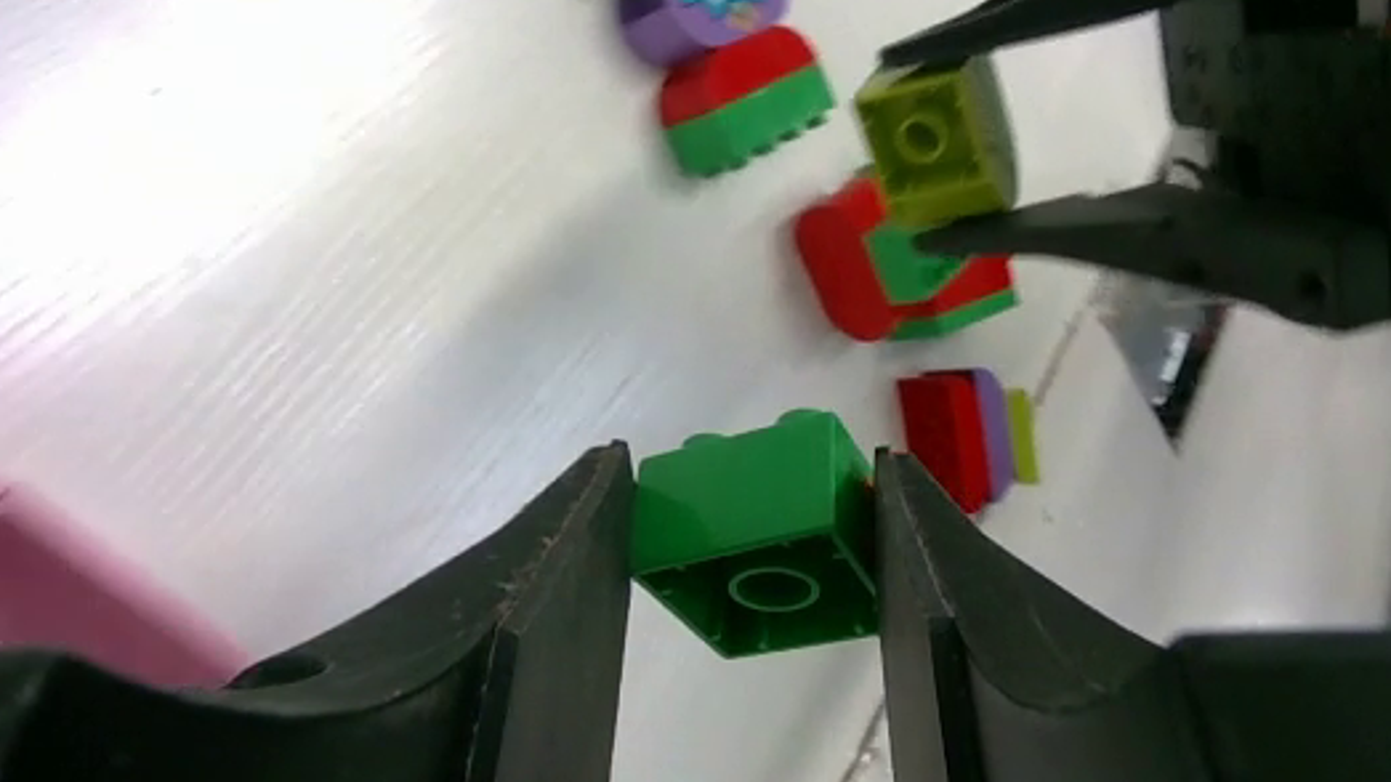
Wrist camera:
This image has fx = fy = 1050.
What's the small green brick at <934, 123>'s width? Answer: 0.039 metres
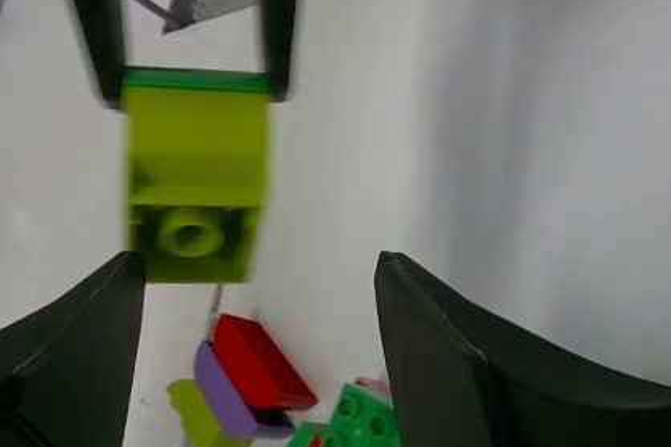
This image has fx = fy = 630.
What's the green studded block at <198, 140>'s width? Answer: 0.029 metres
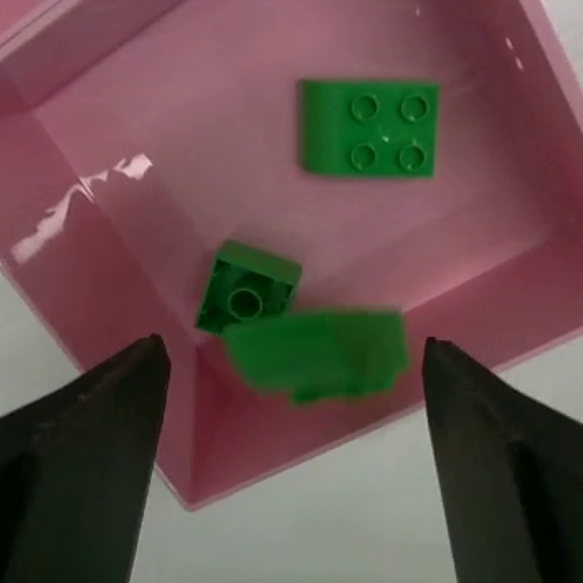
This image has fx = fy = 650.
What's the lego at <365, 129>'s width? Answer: 0.031 metres
